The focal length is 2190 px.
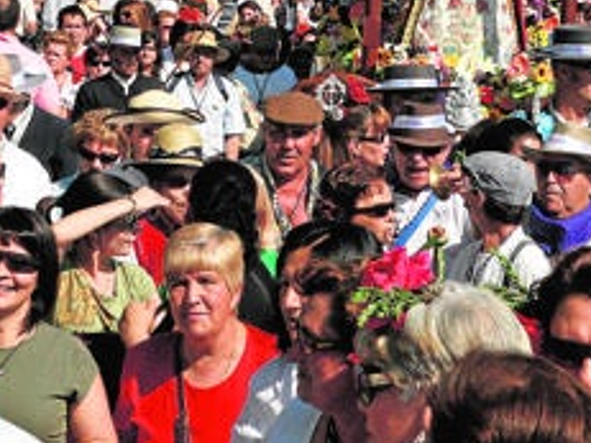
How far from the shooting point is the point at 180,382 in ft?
20.3

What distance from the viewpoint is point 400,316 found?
4.32 metres

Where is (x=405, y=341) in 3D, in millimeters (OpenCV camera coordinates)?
(212, 231, 4236)

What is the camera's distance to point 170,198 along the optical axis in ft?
27.9

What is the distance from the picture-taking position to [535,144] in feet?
30.6

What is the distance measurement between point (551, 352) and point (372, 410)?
531mm

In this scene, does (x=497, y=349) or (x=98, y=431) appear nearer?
(x=497, y=349)

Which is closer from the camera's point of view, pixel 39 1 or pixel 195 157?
pixel 195 157

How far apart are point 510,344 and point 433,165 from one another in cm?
516

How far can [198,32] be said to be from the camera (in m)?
13.4

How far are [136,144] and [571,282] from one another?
507cm

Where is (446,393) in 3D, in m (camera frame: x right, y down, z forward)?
(0.24, 0.27, 3.47)

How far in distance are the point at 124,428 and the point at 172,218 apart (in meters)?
2.29

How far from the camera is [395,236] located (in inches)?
338

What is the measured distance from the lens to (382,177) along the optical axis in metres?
8.88

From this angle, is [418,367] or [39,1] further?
[39,1]

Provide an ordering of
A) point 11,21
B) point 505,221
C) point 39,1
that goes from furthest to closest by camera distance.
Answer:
1. point 39,1
2. point 11,21
3. point 505,221

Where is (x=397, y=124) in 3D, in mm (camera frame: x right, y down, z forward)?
(431, -410, 9241)

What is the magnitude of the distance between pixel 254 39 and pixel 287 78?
0.35 m

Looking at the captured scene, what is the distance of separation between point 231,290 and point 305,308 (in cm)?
108

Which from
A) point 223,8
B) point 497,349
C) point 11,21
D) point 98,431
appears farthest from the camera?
point 223,8

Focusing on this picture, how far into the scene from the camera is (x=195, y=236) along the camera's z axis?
20.2 ft

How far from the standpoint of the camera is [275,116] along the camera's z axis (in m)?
9.44
